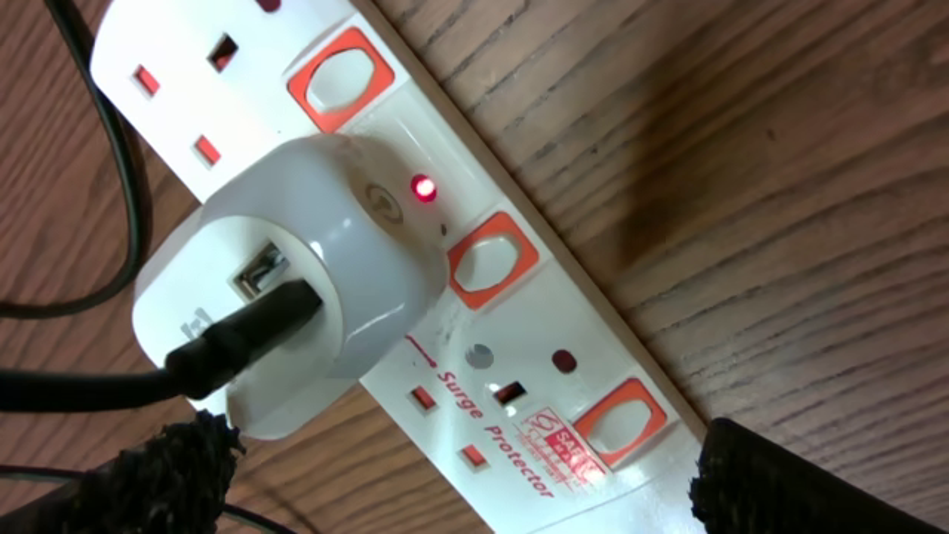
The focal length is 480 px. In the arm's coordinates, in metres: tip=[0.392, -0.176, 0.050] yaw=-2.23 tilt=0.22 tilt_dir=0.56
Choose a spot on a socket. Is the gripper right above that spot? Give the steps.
Socket: at (504, 377)
Where the gripper would land: (495, 359)
Gap right in the image ≈ 0.001 m
Gap up in the image ≈ -0.005 m
Image right, in the arm's axes = (cos(yaw), sin(yaw)) = (cos(-2.23), sin(-2.23)) = (-0.612, -0.790)
Image up, in the arm's axes = (-sin(yaw), cos(yaw)) = (0.790, -0.612)
Move = gap right × image right + gap up × image up = 0.001 × (-0.612, -0.790) + (-0.005) × (0.790, -0.612) = (-0.005, 0.002) m
Goal = tip + move = (0.392, -0.176) + (-0.005, 0.002) = (0.387, -0.174) m
Distance to move = √((-0.005)² + 0.002²) = 0.005 m
Lined up (within 0.02 m)? 0.005 < 0.02, so yes
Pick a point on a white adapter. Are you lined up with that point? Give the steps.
White adapter: at (329, 252)
Where the gripper would land: (495, 359)
Gap right in the image ≈ -0.027 m
Gap up in the image ≈ 0.038 m
Image right, in the arm's axes = (cos(yaw), sin(yaw)) = (cos(-2.23), sin(-2.23)) = (-0.612, -0.790)
Image up, in the arm's axes = (-sin(yaw), cos(yaw)) = (0.790, -0.612)
Move = gap right × image right + gap up × image up = -0.027 × (-0.612, -0.790) + 0.038 × (0.790, -0.612) = (0.047, -0.002) m
Goal = tip + move = (0.392, -0.176) + (0.047, -0.002) = (0.439, -0.178) m
Distance to move = √(0.047² + (-0.002)²) = 0.047 m
Lined up (within 0.02 m)? 0.047 ≥ 0.02, so no
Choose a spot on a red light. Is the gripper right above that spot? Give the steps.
Red light: at (426, 189)
Where the gripper would land: (495, 359)
Gap right in the image ≈ -0.018 m
Gap up in the image ≈ 0.043 m
Image right, in the arm's axes = (cos(yaw), sin(yaw)) = (cos(-2.23), sin(-2.23)) = (-0.612, -0.790)
Image up, in the arm's axes = (-sin(yaw), cos(yaw)) = (0.790, -0.612)
Move = gap right × image right + gap up × image up = -0.018 × (-0.612, -0.790) + 0.043 × (0.790, -0.612) = (0.045, -0.012) m
Goal = tip + move = (0.392, -0.176) + (0.045, -0.012) = (0.437, -0.188) m
Distance to move = √(0.045² + (-0.012)²) = 0.047 m
Lined up (within 0.02 m)? 0.047 ≥ 0.02, so no
